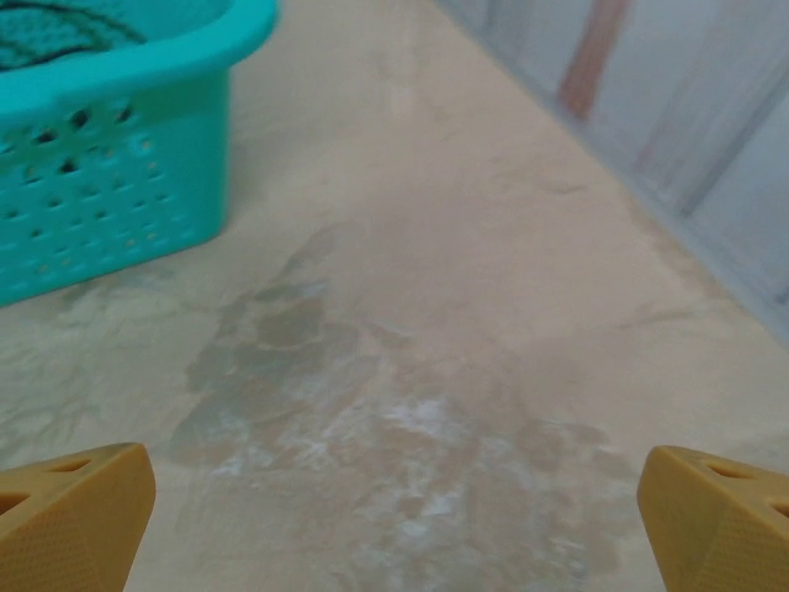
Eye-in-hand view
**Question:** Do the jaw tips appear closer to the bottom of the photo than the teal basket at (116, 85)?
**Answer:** Yes.

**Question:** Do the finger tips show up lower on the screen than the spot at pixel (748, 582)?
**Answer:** No.

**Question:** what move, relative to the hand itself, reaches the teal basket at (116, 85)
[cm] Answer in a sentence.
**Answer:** Shift 6.7 centimetres to the left, 6.5 centimetres up and 5.6 centimetres forward.

